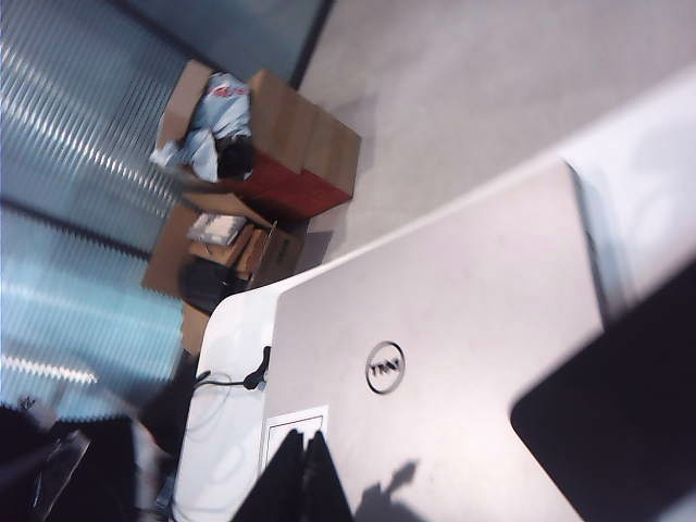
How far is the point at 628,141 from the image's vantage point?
1.036 feet

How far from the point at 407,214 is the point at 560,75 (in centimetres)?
55.2

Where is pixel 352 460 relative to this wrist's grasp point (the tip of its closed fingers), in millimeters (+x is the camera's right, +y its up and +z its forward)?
(8, -110, 267)

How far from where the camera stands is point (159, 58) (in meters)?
2.218

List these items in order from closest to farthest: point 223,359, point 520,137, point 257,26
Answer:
point 223,359, point 520,137, point 257,26

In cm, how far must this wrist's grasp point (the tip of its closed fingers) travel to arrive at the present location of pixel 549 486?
20.7

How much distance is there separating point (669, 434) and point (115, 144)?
91.43 inches

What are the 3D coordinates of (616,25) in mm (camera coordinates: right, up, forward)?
(635, 567, 1203)

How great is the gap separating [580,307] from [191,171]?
178.1 cm

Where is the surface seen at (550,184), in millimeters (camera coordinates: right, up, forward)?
(128, 49, 323)

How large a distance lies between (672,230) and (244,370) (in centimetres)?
44.2

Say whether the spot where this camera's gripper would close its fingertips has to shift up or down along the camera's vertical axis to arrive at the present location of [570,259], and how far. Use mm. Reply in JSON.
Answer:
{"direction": "up", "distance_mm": 37}

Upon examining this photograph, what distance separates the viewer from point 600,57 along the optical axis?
120.2cm

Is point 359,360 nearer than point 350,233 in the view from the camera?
Yes

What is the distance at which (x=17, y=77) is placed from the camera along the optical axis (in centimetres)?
193.9

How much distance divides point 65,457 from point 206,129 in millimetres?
1354

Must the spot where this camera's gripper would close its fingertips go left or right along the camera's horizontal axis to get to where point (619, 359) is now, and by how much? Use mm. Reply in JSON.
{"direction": "right", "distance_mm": 140}

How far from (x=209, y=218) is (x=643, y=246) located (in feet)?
6.714

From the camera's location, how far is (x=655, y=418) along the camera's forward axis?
227 millimetres

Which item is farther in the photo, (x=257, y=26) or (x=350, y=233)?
(x=257, y=26)

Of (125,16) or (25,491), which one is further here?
(125,16)

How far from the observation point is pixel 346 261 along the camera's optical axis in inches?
18.16

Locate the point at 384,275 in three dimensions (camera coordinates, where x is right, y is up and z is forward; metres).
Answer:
(0.025, -0.014, 0.411)

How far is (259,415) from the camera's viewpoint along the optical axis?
20.00 inches

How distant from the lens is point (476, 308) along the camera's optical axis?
328mm

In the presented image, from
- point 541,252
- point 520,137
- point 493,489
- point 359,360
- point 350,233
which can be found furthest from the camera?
point 350,233

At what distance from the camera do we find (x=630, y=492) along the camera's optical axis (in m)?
0.220
